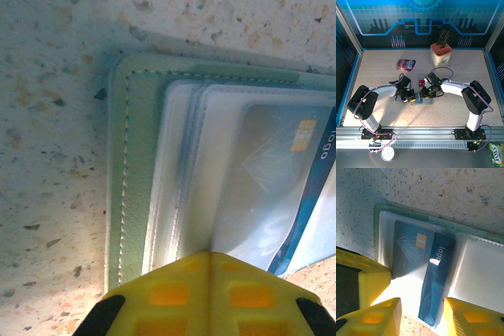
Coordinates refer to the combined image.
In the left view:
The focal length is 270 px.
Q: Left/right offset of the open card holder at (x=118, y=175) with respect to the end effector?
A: left by 2.3 cm
